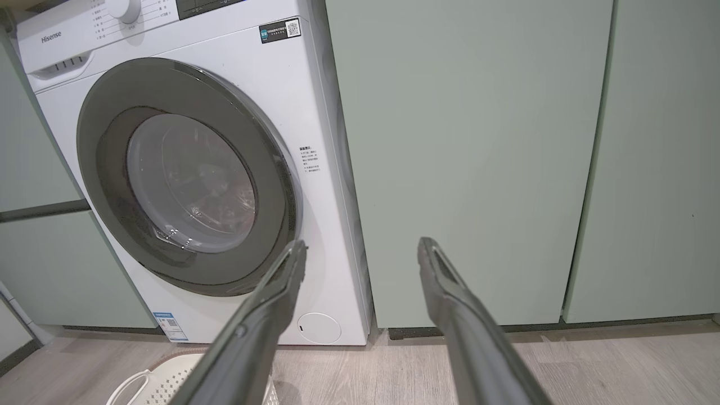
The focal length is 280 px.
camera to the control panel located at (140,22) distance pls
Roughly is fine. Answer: 18 in
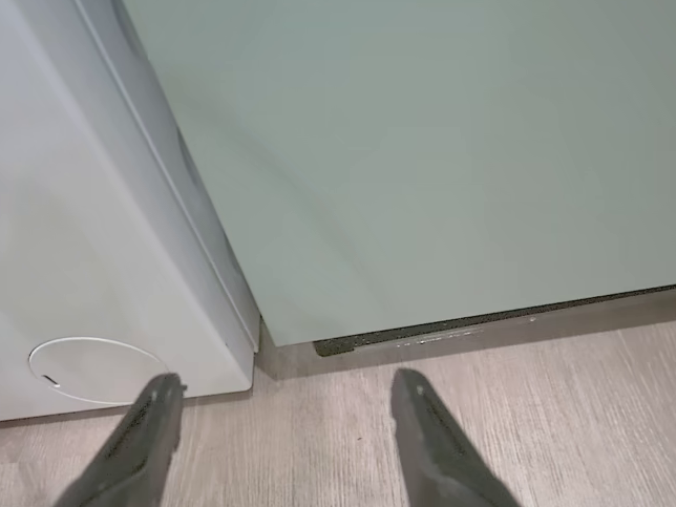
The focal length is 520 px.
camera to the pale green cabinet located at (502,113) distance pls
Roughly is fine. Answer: 10 in
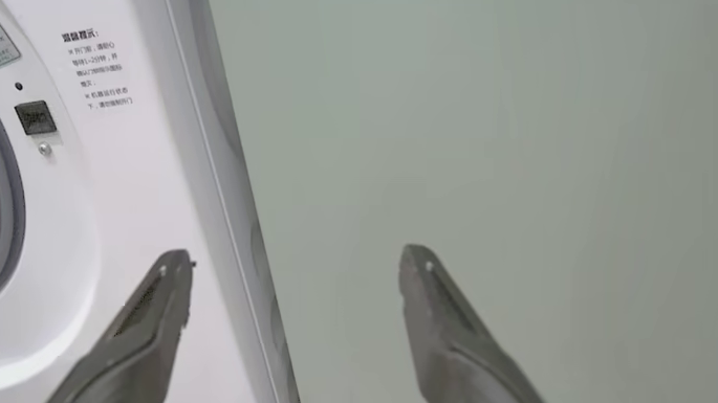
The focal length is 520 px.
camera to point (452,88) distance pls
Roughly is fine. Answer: 12 in
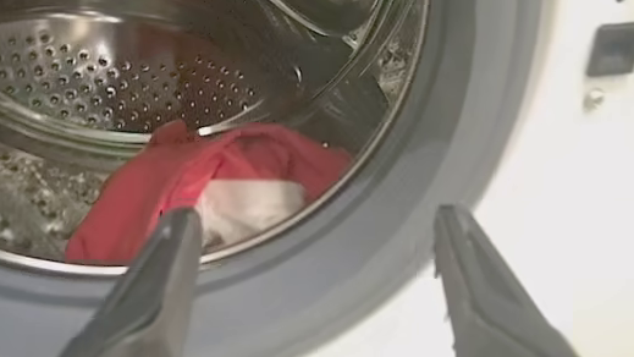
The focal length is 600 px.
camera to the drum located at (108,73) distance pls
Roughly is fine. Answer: 22 in
